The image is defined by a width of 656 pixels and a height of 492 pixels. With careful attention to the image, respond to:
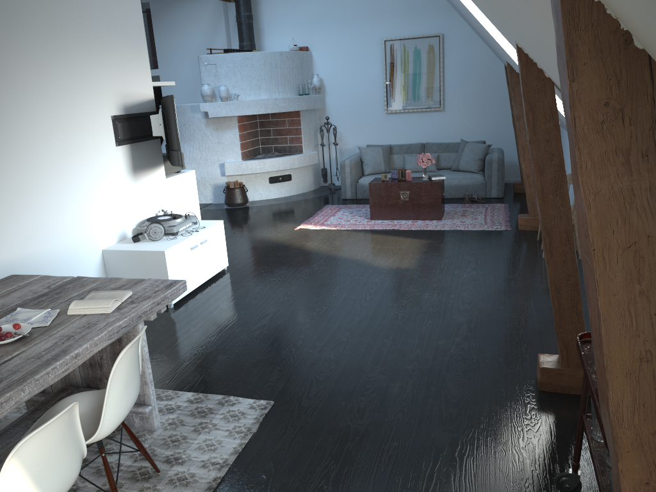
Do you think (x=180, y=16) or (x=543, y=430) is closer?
(x=543, y=430)

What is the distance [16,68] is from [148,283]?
2112 millimetres

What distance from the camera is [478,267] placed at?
5.29 m

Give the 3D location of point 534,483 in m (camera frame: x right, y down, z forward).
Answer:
(0.89, 1.03, 2.46)

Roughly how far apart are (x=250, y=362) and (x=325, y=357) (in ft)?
1.62

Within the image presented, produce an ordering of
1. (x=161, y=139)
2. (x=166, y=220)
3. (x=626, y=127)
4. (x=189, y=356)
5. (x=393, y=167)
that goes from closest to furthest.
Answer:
(x=626, y=127), (x=189, y=356), (x=166, y=220), (x=393, y=167), (x=161, y=139)

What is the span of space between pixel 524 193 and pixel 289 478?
6.89 metres

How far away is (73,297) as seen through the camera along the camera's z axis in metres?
2.81

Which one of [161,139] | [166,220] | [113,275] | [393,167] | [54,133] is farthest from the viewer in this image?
[161,139]

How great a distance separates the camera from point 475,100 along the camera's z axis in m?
9.16

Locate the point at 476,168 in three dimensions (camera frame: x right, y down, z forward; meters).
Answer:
(2.21, -1.15, 8.43)

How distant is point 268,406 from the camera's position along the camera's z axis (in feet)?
10.4

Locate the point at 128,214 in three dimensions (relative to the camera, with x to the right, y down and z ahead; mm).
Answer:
(-1807, -287, 5145)

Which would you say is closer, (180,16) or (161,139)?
(180,16)

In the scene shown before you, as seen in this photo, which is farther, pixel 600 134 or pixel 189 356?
pixel 189 356

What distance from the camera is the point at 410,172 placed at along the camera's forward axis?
7205 millimetres

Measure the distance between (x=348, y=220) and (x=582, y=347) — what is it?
547cm

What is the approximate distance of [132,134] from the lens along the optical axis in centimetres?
515

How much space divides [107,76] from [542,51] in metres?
3.91

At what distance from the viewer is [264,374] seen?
3.56m

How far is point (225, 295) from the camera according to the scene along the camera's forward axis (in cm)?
501

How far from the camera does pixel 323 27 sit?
950 cm

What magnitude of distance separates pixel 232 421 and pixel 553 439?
5.36ft
